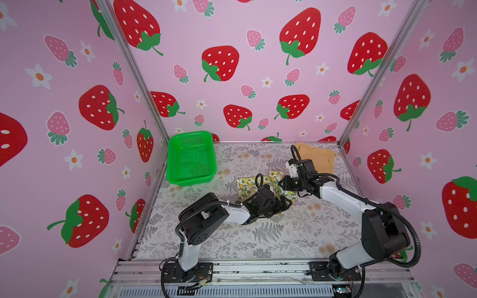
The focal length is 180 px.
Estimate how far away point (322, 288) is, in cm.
72.0
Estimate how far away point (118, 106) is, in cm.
78.1
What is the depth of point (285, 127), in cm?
118.1
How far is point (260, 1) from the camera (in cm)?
70.9
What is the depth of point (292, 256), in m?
0.795
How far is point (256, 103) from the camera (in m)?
1.058
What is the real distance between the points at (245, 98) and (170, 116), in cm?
47.0
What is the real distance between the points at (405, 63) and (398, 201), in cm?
59.9
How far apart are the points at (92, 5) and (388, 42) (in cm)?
122.1
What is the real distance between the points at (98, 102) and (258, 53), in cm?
70.6
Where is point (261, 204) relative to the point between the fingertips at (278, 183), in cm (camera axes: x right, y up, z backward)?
-10.2, -6.5, 16.9
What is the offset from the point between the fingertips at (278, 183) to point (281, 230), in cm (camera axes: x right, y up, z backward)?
0.7, -22.1, 3.5
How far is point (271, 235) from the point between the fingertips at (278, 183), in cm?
24.8
